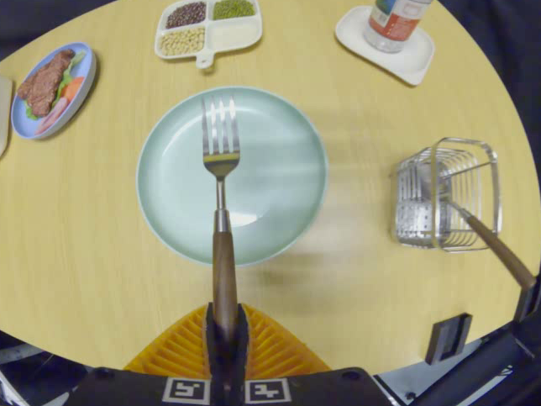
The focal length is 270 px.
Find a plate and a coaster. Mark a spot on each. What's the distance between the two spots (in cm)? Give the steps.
Plate: at (271, 133), depth ≈ 28.9 cm
Coaster: at (414, 61), depth ≈ 27.7 cm
Offset across the image ≈ 25.2 cm
Depth offset = 28.9 - 27.7 = 1.2 cm
Distance = sqrt(offset across the image^2 + depth offset^2) = sqrt(25.2^2 + 1.2^2) = 25.2 cm
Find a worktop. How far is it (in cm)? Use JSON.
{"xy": [70, 259], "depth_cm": 30.5}
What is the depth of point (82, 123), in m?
0.345
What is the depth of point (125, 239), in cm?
29.8
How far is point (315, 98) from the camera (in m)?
0.297
